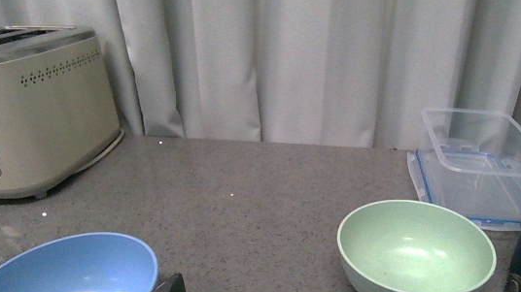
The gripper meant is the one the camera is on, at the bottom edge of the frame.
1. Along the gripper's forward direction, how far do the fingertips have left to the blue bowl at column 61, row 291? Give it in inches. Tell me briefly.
About 7.2 inches along the axis.
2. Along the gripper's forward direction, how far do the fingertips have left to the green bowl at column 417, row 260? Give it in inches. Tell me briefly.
About 9.2 inches along the axis.
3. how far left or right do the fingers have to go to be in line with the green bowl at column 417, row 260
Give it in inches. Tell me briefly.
Maybe 4.2 inches to the right.
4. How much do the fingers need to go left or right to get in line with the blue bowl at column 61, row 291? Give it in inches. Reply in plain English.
For the blue bowl at column 61, row 291: 9.0 inches to the left.
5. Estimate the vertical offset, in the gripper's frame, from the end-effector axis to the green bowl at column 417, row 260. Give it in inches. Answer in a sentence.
The gripper's vertical error to the green bowl at column 417, row 260, expressed in its own frame, is 7.2 inches down.
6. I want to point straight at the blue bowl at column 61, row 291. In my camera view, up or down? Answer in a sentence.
That's a move down.
